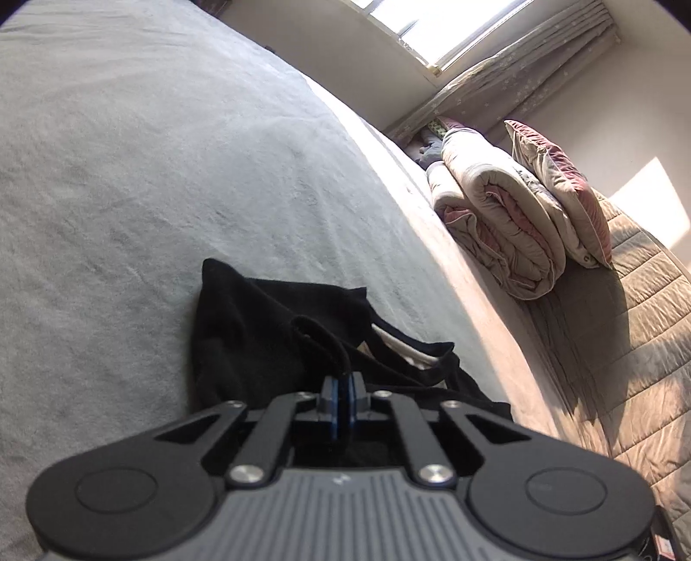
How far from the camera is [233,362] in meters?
0.174

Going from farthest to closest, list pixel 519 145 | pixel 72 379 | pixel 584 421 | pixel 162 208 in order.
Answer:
pixel 519 145 > pixel 584 421 > pixel 162 208 > pixel 72 379

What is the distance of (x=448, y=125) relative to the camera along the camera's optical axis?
1.698m

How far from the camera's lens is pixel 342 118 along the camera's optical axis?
854mm

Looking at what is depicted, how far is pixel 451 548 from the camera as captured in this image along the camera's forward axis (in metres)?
0.039

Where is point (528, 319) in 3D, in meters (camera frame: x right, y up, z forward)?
(0.635, -0.050, 0.953)

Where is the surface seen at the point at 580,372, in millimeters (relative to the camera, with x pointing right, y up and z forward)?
(757, -215, 793)

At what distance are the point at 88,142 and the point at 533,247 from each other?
1.089 m

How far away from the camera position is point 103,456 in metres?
0.054

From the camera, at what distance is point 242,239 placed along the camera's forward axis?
26.1cm

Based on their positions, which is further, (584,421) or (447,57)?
(447,57)

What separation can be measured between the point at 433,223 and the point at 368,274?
474 millimetres

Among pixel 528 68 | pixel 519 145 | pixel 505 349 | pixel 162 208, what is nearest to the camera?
pixel 162 208

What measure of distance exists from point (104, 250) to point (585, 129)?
2.329 m

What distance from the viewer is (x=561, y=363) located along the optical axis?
0.841 m

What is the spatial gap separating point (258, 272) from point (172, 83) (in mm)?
343

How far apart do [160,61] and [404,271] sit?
20.62 inches

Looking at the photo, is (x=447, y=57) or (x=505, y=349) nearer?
(x=505, y=349)

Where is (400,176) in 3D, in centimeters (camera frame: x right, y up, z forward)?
(17.6, 36.7, 86.7)

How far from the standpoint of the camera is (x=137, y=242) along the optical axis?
0.598 ft

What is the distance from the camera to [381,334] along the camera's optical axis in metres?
0.299

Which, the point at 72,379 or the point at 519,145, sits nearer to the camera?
the point at 72,379

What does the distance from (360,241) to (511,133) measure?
3.923 feet
